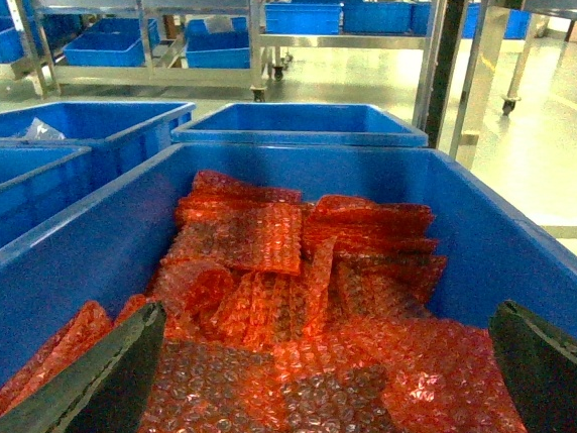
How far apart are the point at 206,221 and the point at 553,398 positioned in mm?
414

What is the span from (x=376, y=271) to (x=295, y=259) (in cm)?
9.2

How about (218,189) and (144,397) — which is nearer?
(144,397)

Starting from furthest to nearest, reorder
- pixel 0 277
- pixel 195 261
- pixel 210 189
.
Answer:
pixel 210 189
pixel 195 261
pixel 0 277

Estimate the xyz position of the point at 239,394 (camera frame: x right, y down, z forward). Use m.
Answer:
(-0.029, 0.105, 0.237)

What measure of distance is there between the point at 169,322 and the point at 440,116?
681 millimetres

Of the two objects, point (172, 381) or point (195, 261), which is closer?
point (172, 381)

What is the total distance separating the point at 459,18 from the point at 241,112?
0.504 m

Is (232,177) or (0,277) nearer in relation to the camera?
(0,277)

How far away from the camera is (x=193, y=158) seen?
54.1 cm

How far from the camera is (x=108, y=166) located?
57.2 centimetres

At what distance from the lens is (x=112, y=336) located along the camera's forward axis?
8.2cm

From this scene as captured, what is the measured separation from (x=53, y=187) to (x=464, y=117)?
70.8cm

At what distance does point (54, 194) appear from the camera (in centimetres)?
45.5

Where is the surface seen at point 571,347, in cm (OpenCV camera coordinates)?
(5.9, 2.7, 8.3)

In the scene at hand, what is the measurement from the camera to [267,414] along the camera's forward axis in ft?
0.747

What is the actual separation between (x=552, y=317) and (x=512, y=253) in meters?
0.064

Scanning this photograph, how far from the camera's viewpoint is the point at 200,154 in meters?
0.540

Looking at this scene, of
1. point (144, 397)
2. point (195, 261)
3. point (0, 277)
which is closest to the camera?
point (144, 397)

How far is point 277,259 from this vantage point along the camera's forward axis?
1.263 feet

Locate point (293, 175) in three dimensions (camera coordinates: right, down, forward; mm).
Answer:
(6, -56, 547)

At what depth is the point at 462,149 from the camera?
813mm

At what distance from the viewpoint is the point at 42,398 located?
0.066m
